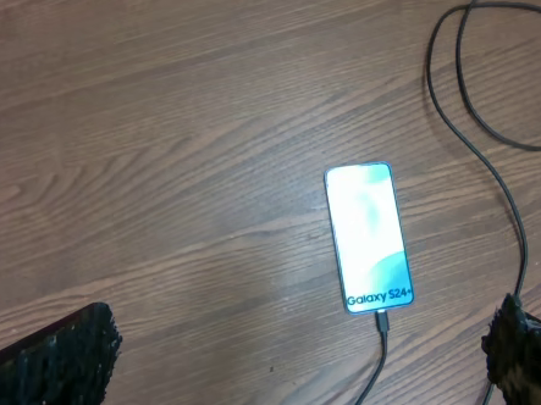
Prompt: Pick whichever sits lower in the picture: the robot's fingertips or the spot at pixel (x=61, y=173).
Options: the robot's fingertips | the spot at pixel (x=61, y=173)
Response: the robot's fingertips

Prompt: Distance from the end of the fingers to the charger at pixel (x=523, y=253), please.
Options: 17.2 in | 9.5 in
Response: 17.2 in

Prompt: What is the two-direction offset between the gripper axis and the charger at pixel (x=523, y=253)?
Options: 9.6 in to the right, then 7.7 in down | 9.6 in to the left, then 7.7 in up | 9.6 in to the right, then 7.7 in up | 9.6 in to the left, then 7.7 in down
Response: 9.6 in to the right, then 7.7 in down

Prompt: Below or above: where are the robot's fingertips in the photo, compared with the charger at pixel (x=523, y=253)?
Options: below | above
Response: below

